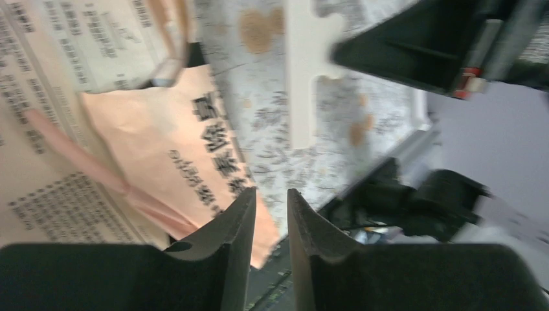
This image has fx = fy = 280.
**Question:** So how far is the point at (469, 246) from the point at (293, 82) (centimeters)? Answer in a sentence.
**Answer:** The point at (293, 82) lies at a distance from the point at (469, 246) of about 18.1 cm.

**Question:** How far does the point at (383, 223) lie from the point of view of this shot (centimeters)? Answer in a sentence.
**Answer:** From the viewpoint of this photo, the point at (383, 223) is 41.8 cm away.

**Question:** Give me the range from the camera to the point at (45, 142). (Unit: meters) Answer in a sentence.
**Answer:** Looking through the camera, the point at (45, 142) is about 0.152 m away.

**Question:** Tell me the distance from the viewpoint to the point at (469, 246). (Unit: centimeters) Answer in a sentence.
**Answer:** From the viewpoint of this photo, the point at (469, 246) is 3.4 cm away.

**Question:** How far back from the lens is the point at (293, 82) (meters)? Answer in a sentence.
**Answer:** The range from the camera to the point at (293, 82) is 0.202 m.

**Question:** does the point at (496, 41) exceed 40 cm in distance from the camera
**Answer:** no

